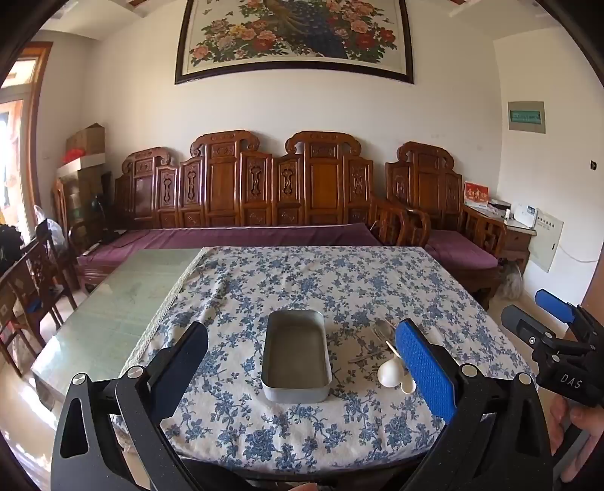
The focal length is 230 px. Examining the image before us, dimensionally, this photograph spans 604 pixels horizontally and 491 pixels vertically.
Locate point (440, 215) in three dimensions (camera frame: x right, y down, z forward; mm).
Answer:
(1082, -327, 1558)

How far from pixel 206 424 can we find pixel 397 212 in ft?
3.73

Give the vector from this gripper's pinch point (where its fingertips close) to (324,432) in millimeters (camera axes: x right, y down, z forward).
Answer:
(39, 257, 174)

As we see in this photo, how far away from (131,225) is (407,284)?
1.98 m

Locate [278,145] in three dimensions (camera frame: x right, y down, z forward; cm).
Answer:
(-16.6, -77.7, 149.0)

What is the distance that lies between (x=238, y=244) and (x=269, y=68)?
126.3cm

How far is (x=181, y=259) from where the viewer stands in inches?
33.59

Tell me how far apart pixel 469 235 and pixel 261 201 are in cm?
157.2

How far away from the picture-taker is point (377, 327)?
539mm

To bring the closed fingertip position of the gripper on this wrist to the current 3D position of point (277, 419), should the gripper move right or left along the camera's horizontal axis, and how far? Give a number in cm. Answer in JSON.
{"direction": "left", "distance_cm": 4.1}

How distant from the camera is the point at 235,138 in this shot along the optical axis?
142.1cm

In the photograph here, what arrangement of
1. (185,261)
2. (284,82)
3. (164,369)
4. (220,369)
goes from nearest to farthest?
(164,369) < (220,369) < (185,261) < (284,82)

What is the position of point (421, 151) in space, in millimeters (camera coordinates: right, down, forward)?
(900, -795, 1449)

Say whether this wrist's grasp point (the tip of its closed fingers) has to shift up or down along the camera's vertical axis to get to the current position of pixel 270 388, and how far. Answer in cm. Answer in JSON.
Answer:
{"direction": "down", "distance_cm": 18.1}

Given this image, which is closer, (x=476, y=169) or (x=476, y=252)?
(x=476, y=252)

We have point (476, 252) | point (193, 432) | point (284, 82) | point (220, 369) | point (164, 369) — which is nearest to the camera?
point (164, 369)

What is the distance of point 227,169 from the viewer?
1490 mm

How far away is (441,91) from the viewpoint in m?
1.25

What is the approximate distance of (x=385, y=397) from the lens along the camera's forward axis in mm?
359

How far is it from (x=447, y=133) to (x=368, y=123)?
2.265 feet

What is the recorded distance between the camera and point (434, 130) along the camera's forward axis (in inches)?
55.14

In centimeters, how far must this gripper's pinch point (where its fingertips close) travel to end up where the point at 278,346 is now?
39.5

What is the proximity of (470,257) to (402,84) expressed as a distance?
4.367 feet

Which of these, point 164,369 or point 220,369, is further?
point 220,369

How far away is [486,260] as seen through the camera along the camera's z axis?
107.9 cm

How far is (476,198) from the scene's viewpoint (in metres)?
1.50

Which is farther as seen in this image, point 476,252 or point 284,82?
point 284,82
